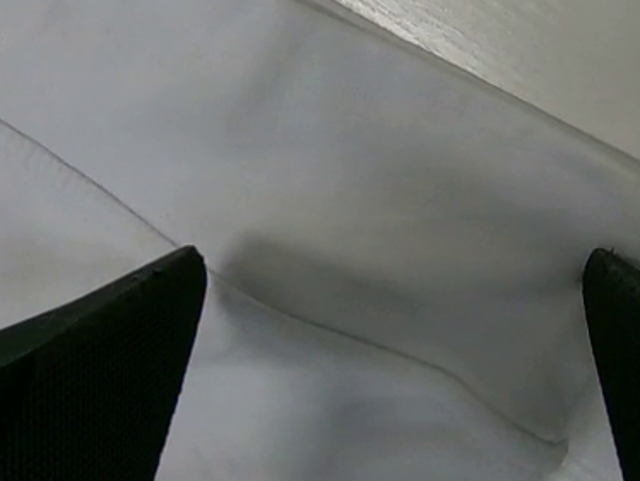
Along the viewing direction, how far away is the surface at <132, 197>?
approx. 0.184 meters
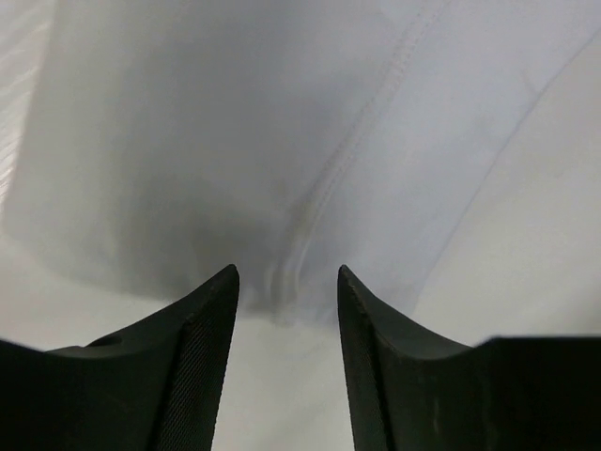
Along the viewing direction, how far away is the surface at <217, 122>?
approx. 0.141 meters
